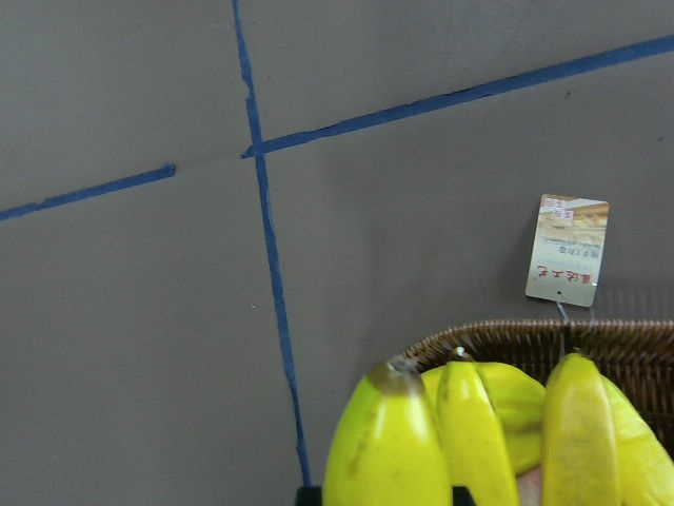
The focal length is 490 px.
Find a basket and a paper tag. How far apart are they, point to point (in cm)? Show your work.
Basket: at (630, 350), depth ≈ 30.2 cm
Paper tag: at (567, 252), depth ≈ 32.9 cm
Offset in the image plane ≈ 6.6 cm
Depth offset = 32.9 − 30.2 = 2.7 cm
Distance = √(offset in the image plane² + depth offset²) = √(6.6² + 2.7²) = 7.1 cm
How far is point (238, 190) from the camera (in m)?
0.428
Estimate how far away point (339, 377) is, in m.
0.398
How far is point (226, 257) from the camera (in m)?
0.433
